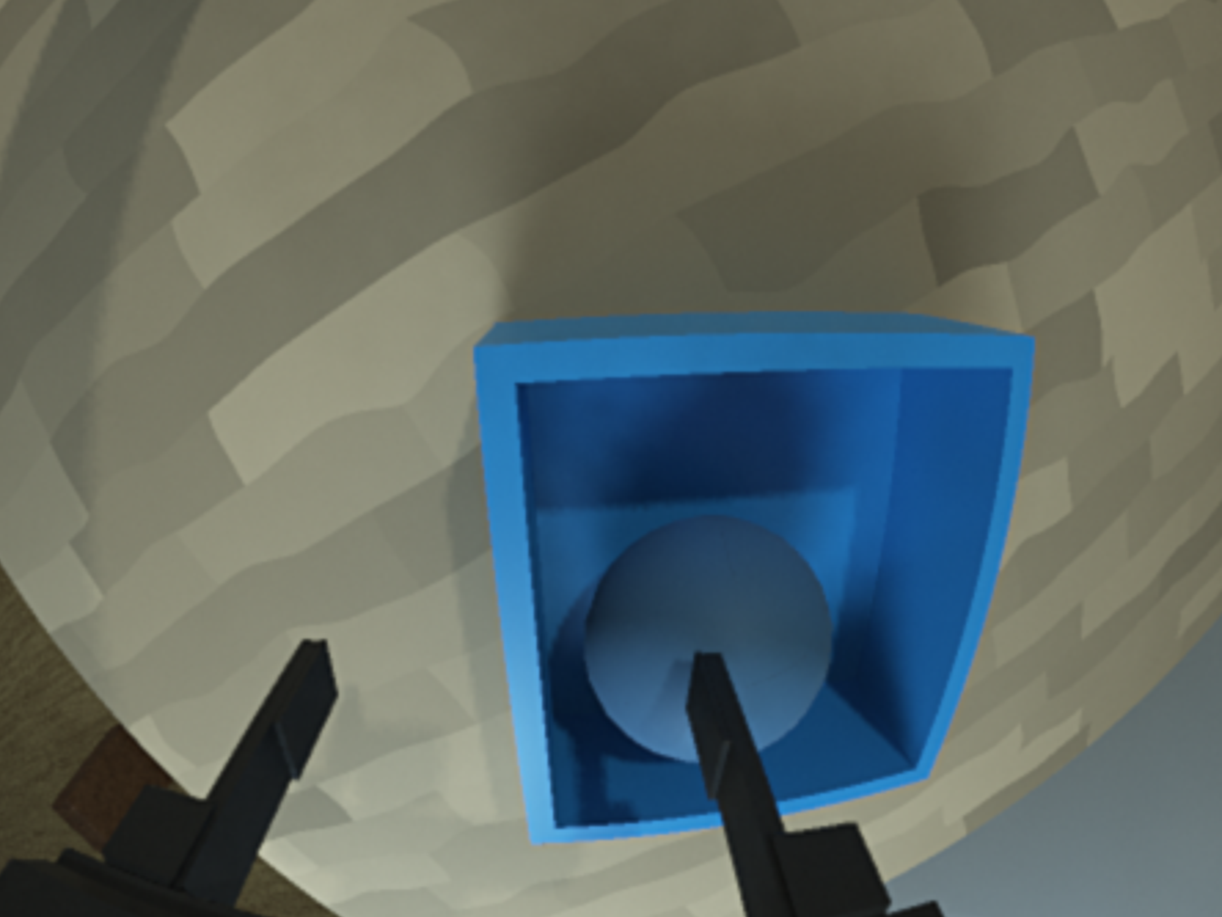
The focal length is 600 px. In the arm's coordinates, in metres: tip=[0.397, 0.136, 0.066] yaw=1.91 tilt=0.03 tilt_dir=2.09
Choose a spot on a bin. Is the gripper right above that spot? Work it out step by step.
Bin: pixel (780, 461)
Spot straight below the gripper: (510, 640)
Gap right in the picture ≈ 0.081 m
Gap up in the picture ≈ 0.026 m
Picture right, in the arm's axes = (cos(yaw), sin(yaw)) = (cos(1.91), sin(1.91)) = (-0.333, 0.943)
Picture up, in the arm's axes = (-sin(yaw), cos(yaw)) = (-0.943, -0.333)
Move = gap right × picture right + gap up × picture up = 0.081 × (-0.333, 0.943) + 0.026 × (-0.943, -0.333) = (-0.051, 0.068) m
Goal = tip + move = (0.397, 0.136) + (-0.051, 0.068) = (0.346, 0.204) m
Distance to move = √((-0.051)² + 0.068²) = 0.085 m
Lined up (within 0.02 m)? 0.085 ≥ 0.02, so no
